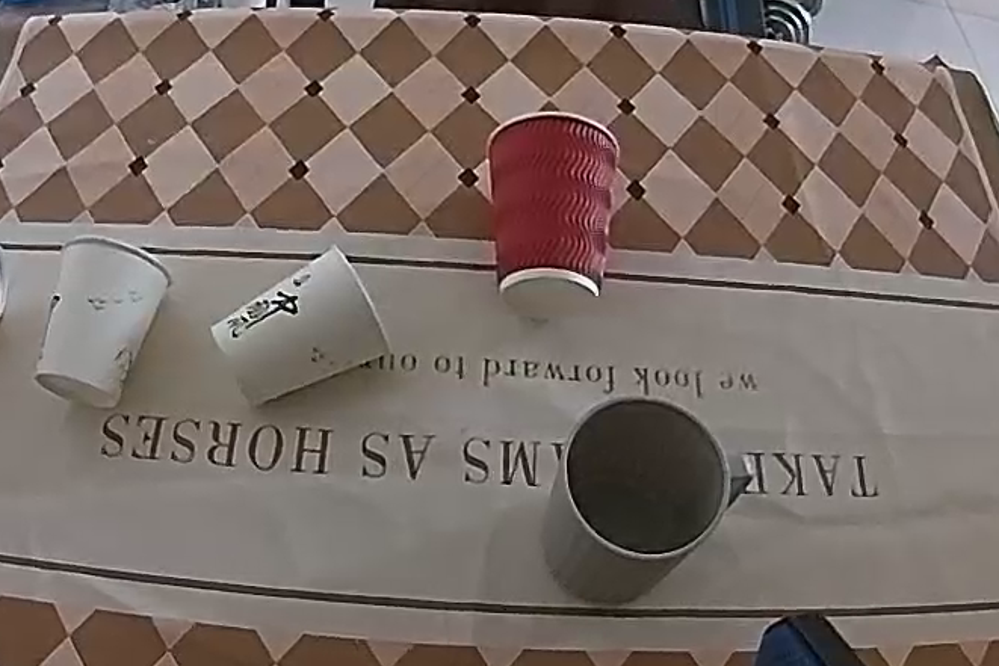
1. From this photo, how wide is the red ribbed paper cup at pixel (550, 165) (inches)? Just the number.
3.0
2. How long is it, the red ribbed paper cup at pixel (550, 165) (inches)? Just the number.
5.2
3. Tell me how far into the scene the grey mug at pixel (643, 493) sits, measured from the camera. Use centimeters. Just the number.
48.9
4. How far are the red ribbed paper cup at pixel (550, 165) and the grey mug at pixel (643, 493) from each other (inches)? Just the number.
8.3
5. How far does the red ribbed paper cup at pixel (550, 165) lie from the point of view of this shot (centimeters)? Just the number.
56.4
